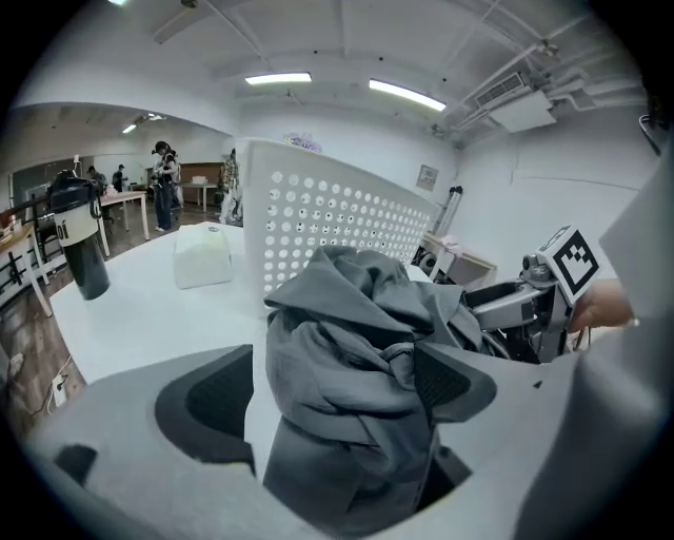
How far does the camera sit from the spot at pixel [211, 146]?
3.20 m

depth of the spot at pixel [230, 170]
2.59 m

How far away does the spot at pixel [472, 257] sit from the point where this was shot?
1.78 m

